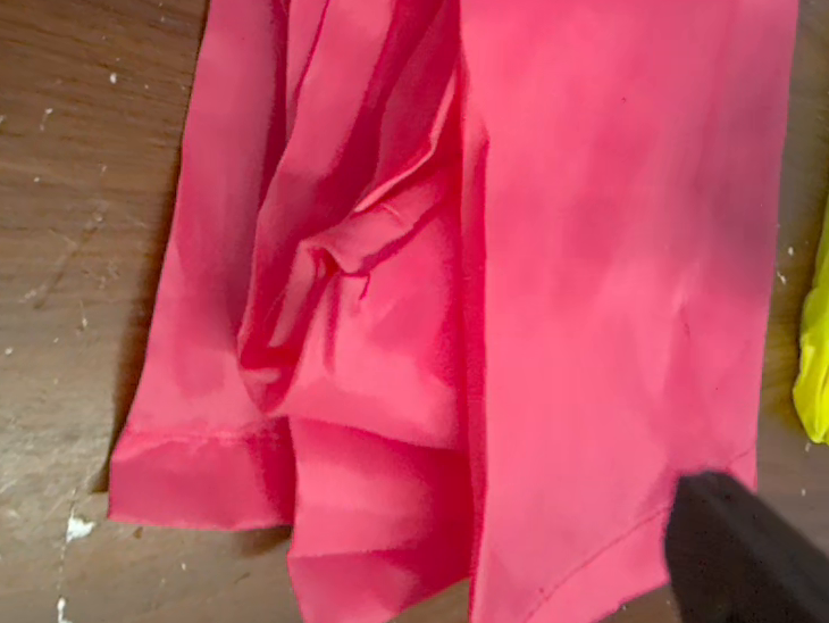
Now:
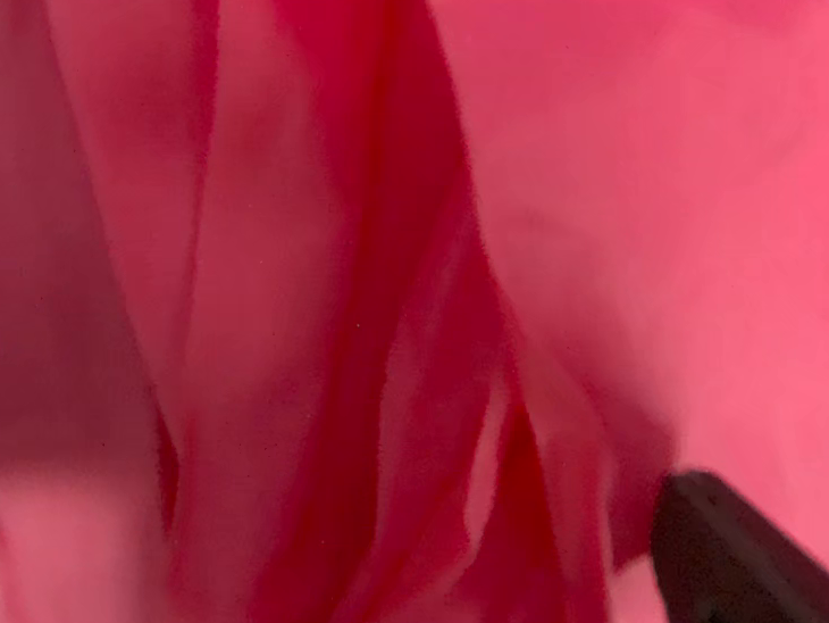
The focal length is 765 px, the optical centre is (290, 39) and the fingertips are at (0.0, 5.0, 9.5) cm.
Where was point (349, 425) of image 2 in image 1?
[370, 122]
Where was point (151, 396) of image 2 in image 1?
[276, 98]
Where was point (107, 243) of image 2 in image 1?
[287, 14]
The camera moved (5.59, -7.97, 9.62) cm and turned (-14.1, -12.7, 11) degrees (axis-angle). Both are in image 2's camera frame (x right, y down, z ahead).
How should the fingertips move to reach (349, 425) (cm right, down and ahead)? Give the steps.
Same point in image 1: (370, 122)
Lens distortion: small
Corrected for the turn = (370, 122) rotated by (14.1, 12.7, -11) degrees = (546, -102)
Disparity in y = -102 − 425 = -527 px
Pixels from centre = -102 − 39 = -141 px
Depth = (focal length × move down − pixels from centre × move ahead) ÷ disparity = (765 × (-7.97) − (-141) × 9.62) ÷ (-527) = (-6097.05 − (-1356.42)) ÷ (-527) = -4740.63 ÷ (-527) = 9.0 cm
Right of the camera ≈ 0.7 cm
Down from the camera ≈ 4.2 cm
From the fingertips = (right, down, depth) − fingertips = (0.7, 4.2, 9.0) − (0.0, 5.0, 9.5) = (0.7, -0.8, -0.5) cm
Between the fingers? yes
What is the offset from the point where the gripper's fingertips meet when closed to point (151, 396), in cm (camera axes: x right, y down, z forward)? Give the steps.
Same point in image 1: (276, 98)
Lens distortion: small
Corrected for the turn = (276, 98) rotated by (14.1, 12.7, -11) degrees = (442, -107)
Disparity in y = -107 − 396 = -503 px
Pixels from centre = -107 − 39 = -146 px
Depth = (focal length × move down − pixels from centre × move ahead) ÷ disparity = (765 × (-7.97) − (-146) × 9.62) ÷ (-503) = (-6097.05 − (-1404.52)) ÷ (-503) = -4692.53 ÷ (-503) = 9.3 cm
Right of the camera ≈ -1.7 cm
Down from the camera ≈ 4.0 cm
From the fingertips = (right, down, depth) − fingertips = (-1.7, 4.0, 9.3) − (0.0, 5.0, 9.5) = (-1.7, -1.0, -0.2) cm
Between the fingers? yes
